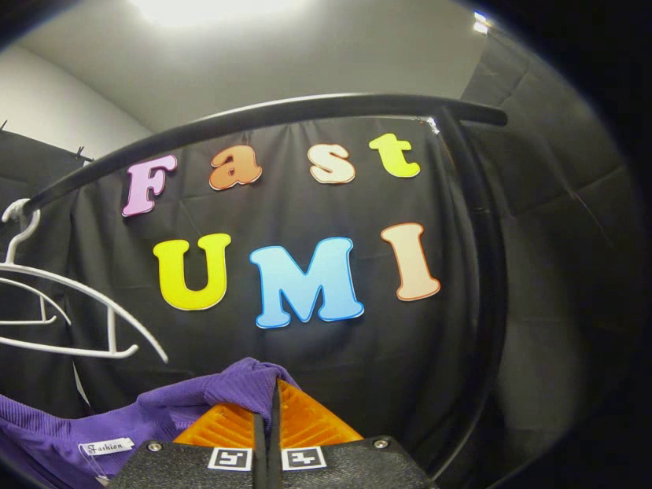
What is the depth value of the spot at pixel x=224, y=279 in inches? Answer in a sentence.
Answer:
The picture puts the spot at pixel x=224, y=279 at a depth of 34.3 inches.
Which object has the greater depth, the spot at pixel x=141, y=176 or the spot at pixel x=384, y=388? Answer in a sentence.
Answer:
Seen from the camera, of the spot at pixel x=141, y=176 and the spot at pixel x=384, y=388 the further one is the spot at pixel x=141, y=176.
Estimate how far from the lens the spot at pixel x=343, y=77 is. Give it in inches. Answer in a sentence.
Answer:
The depth of the spot at pixel x=343, y=77 is 83.1 inches.
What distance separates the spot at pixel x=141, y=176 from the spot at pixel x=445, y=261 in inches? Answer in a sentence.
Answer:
distance from the spot at pixel x=141, y=176 to the spot at pixel x=445, y=261 is roughly 56.3 inches
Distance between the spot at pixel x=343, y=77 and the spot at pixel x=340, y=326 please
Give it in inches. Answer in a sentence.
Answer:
A string stretched from the spot at pixel x=343, y=77 to the spot at pixel x=340, y=326 would measure 103.8 inches.
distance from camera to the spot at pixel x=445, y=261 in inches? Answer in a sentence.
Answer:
From the lens, the spot at pixel x=445, y=261 is about 37.1 inches away.
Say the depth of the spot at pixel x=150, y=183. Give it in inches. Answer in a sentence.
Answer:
Looking through the camera, the spot at pixel x=150, y=183 is about 37.0 inches away.
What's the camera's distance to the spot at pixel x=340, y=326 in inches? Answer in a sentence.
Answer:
From the look of it, the spot at pixel x=340, y=326 is 32.4 inches from the camera.
